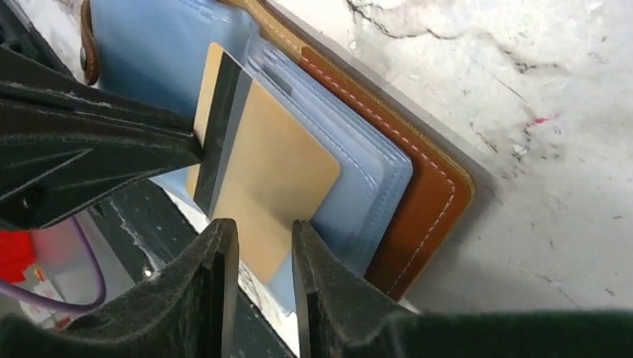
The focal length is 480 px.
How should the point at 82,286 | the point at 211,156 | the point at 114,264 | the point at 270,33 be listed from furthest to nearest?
the point at 82,286, the point at 114,264, the point at 211,156, the point at 270,33

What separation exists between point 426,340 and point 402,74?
0.09 m

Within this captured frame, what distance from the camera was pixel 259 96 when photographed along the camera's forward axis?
0.446 ft

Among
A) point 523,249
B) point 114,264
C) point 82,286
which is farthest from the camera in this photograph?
point 82,286

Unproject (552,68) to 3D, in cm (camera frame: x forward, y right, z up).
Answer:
(9.0, 4.3, 2.0)

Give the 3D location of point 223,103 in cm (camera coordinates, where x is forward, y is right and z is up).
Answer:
(14.8, -3.0, 2.4)

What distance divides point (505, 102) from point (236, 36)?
76 millimetres

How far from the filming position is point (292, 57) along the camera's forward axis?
0.13 meters

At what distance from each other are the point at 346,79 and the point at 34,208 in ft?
0.45

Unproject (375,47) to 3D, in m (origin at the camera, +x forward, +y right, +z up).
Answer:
(0.117, 0.014, 0.032)

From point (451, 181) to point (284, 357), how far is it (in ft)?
0.47

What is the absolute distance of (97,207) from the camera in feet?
1.14

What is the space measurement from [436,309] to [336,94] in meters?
0.07

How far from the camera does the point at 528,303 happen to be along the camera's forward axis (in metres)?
0.11

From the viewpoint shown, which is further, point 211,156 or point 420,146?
point 211,156

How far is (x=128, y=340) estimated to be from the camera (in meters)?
0.05

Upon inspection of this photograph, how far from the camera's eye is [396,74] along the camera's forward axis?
11.6 cm

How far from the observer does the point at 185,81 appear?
6.27 inches

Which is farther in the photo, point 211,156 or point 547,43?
point 211,156

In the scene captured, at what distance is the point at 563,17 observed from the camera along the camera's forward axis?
0.09 metres

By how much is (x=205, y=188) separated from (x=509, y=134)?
0.376 feet

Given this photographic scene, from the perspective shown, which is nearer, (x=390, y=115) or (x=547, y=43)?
(x=547, y=43)

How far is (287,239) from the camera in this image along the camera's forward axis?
0.16m
